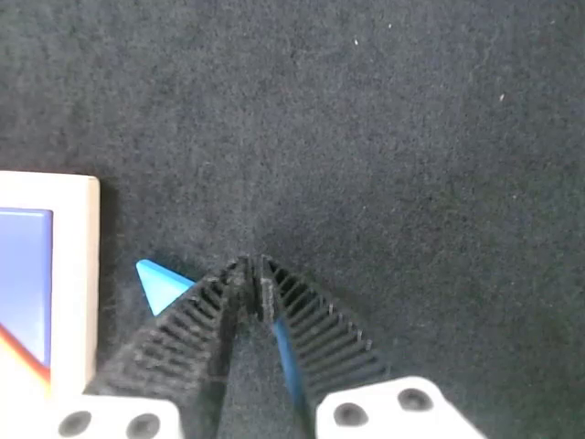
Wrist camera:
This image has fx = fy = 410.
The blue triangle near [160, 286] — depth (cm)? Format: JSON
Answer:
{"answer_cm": 12.4}
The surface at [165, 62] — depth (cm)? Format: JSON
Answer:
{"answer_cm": 12.6}
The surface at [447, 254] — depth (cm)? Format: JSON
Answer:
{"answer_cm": 13.2}
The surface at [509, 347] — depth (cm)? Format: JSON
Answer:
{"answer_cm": 13.4}
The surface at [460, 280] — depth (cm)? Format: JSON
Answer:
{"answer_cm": 13.2}
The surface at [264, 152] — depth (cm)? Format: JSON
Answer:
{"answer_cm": 12.8}
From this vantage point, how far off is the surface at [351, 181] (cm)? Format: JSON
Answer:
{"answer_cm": 12.9}
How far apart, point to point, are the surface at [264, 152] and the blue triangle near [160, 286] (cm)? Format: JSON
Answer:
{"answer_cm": 5.1}
